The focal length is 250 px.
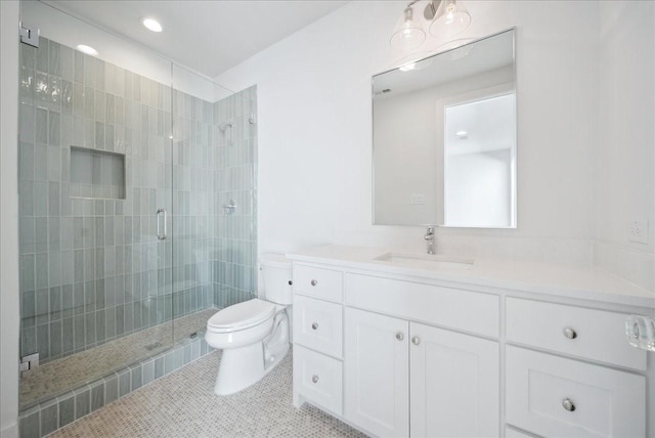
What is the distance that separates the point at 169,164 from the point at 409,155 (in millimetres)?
2168

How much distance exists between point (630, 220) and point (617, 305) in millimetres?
355

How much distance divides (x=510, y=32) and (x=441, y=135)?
1.82 feet

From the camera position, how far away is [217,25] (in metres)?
2.04

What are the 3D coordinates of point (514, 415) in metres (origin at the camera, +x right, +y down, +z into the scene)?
(0.64, 0.68, 0.87)

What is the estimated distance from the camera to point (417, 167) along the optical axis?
5.16 feet

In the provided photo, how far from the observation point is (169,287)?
2361 millimetres

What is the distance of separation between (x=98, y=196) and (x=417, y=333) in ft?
8.21

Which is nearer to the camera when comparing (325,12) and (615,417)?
(615,417)

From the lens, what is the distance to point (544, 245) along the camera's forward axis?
1.21 m

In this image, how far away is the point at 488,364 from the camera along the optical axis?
35.9 inches

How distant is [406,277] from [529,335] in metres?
0.43

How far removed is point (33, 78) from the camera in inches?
64.5

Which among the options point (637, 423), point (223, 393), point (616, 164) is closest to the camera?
point (637, 423)

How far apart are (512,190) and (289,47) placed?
2.02m

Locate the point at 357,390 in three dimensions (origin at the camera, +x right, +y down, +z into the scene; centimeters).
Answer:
(14, 82, 121)

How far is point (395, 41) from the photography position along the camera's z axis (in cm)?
153

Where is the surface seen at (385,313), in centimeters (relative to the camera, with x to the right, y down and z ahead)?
(26, 42, 114)

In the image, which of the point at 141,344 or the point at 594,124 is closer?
the point at 594,124

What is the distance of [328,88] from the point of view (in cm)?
191

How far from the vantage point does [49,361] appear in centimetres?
172

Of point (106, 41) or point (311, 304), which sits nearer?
point (311, 304)

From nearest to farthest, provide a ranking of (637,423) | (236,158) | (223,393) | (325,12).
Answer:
(637,423) → (223,393) → (325,12) → (236,158)
